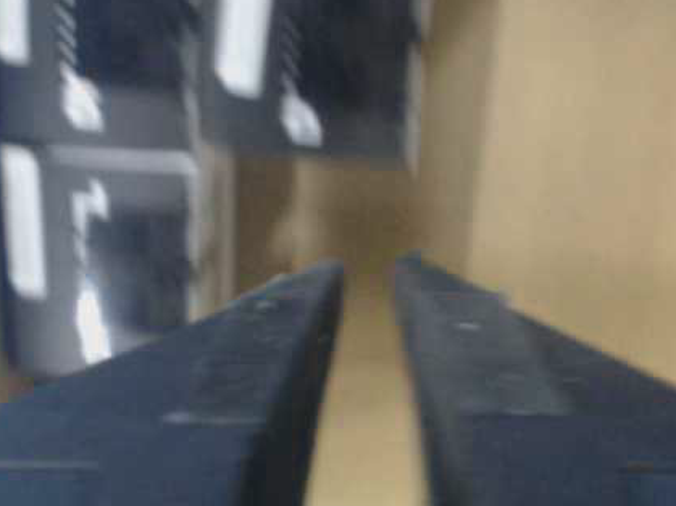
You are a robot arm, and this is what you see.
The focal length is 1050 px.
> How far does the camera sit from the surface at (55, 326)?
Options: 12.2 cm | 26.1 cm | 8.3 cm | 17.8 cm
26.1 cm
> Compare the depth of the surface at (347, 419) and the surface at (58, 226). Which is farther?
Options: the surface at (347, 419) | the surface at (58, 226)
the surface at (347, 419)
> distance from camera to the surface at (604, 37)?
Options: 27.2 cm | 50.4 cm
27.2 cm
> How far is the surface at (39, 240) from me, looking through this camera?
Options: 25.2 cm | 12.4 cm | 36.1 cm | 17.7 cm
25.2 cm
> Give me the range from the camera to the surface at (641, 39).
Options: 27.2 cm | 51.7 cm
27.2 cm
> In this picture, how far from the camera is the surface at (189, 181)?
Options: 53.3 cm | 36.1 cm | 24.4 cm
24.4 cm
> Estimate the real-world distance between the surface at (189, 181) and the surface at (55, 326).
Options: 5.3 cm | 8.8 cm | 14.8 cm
5.3 cm
